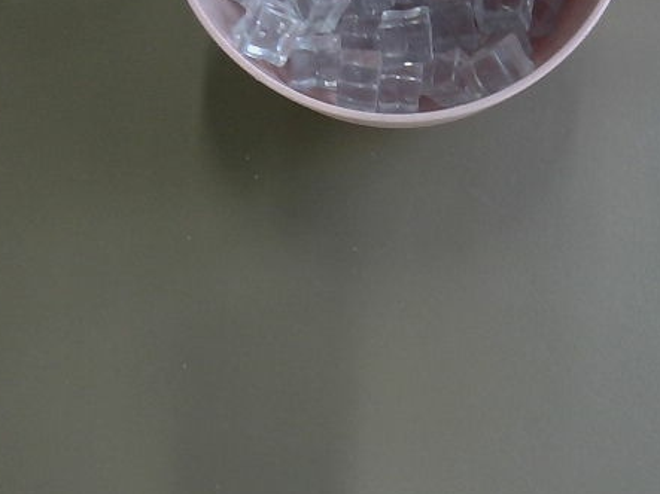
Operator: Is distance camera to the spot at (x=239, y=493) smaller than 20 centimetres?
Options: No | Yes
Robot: No
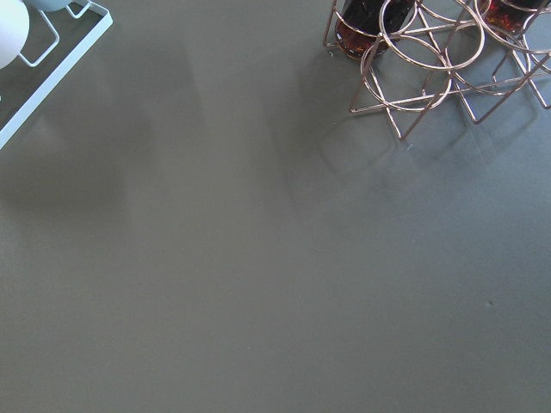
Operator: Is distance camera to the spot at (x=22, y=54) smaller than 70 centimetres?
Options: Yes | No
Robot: Yes
